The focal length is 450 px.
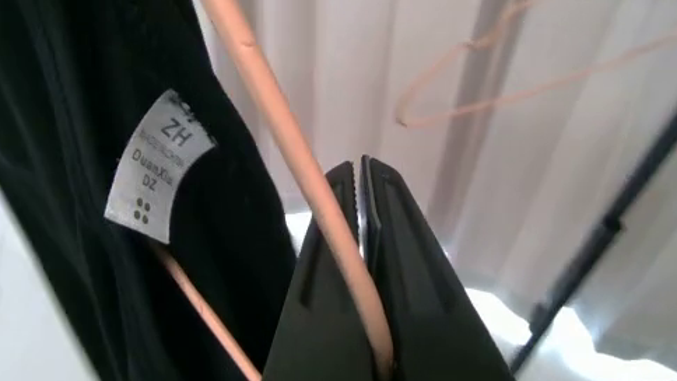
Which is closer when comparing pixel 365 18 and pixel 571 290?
pixel 571 290

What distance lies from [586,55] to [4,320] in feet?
5.039

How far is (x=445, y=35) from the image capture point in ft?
2.993

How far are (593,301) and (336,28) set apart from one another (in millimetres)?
973

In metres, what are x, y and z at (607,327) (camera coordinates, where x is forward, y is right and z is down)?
(1.218, 0.711, 0.361)

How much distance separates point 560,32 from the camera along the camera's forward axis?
817 millimetres

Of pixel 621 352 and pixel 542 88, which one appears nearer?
pixel 542 88

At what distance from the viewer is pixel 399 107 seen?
1080 millimetres

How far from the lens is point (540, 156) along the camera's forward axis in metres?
0.984

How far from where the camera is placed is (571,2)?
786 millimetres

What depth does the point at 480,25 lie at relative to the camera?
87.3 centimetres

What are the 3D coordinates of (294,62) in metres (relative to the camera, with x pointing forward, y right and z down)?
(1.139, -0.114, -0.325)

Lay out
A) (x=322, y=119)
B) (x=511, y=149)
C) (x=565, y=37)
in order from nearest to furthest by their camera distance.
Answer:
(x=565, y=37) < (x=511, y=149) < (x=322, y=119)

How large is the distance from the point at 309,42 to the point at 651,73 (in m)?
0.692

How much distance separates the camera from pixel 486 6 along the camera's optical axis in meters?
0.848

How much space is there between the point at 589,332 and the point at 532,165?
0.561 m

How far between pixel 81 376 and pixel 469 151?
1.107 metres

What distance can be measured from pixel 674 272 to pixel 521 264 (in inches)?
13.00

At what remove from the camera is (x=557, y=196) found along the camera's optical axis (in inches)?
40.43

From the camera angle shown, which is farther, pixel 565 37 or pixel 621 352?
pixel 621 352

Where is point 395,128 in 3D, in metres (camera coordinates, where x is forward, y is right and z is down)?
(1.124, 0.138, -0.154)

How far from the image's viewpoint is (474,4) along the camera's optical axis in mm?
852

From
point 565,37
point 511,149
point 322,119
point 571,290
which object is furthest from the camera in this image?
point 322,119
